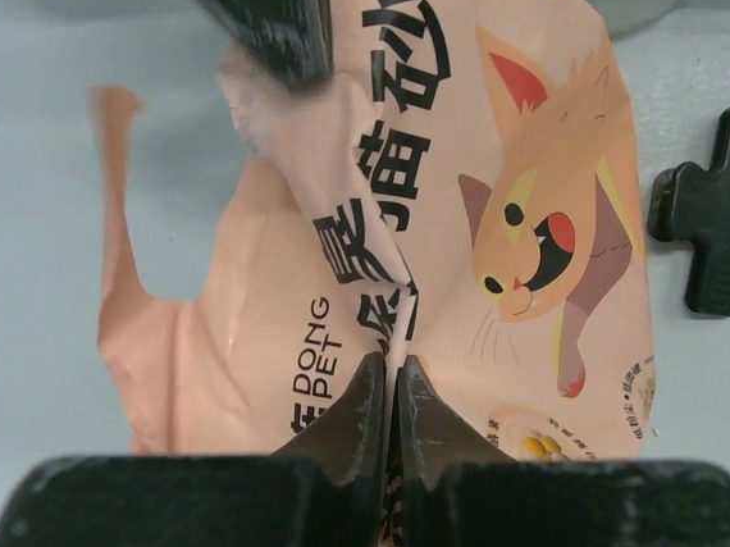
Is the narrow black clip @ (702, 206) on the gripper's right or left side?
right
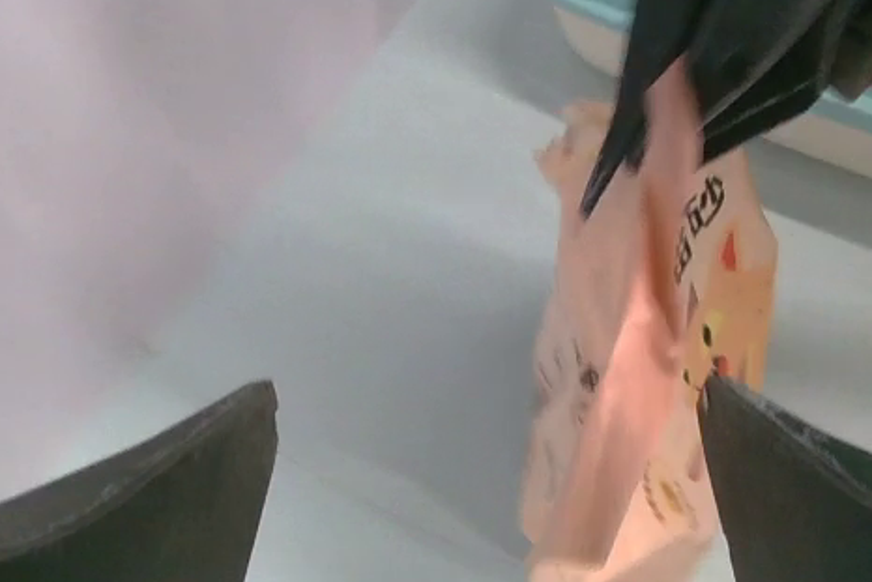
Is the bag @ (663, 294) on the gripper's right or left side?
right
